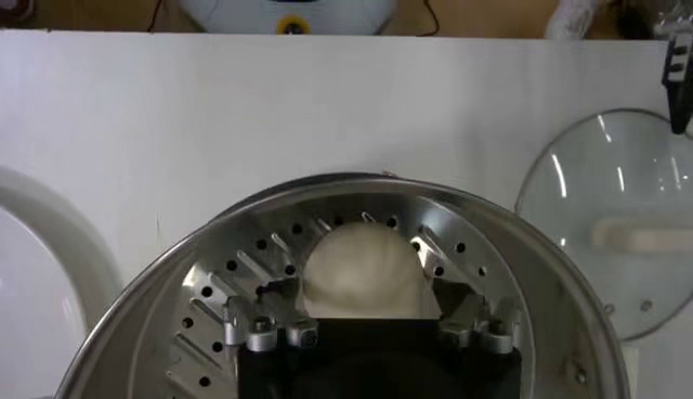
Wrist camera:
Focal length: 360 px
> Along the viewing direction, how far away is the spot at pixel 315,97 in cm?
37.1 centimetres
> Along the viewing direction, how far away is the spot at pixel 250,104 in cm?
36.1 centimetres
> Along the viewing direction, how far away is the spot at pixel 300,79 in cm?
36.8 centimetres
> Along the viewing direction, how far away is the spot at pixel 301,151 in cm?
37.2 centimetres
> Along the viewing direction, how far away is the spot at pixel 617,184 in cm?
42.7 centimetres
